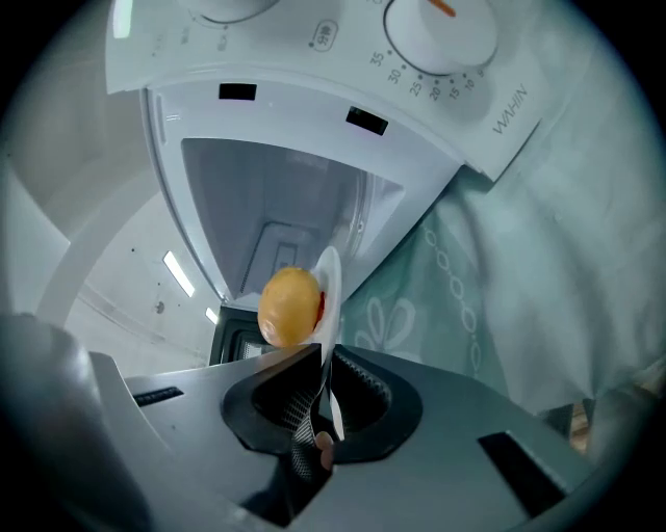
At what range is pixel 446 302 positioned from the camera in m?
0.109

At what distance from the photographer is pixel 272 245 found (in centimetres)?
40.7

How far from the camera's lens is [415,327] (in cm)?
13.6

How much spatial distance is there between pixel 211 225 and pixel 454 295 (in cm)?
24.9

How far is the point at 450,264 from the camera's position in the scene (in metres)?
0.111

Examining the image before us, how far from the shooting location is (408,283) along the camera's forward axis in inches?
6.18

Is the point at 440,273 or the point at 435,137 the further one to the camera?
the point at 440,273

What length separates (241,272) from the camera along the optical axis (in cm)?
30.1

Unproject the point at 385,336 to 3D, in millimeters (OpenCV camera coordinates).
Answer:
(68, 84, 177)

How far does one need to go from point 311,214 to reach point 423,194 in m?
0.354

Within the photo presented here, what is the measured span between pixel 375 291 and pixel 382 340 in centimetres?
6.7

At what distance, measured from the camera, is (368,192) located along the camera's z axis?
0.540 feet

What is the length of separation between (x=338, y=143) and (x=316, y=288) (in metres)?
0.121

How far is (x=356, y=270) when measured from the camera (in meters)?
0.205

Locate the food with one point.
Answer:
[289, 307]

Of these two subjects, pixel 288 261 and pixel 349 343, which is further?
pixel 288 261

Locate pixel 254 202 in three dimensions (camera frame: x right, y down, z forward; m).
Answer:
(-0.172, -0.149, 0.326)

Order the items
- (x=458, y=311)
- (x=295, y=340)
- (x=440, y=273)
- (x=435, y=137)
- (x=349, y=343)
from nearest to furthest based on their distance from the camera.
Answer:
(x=435, y=137), (x=458, y=311), (x=440, y=273), (x=295, y=340), (x=349, y=343)
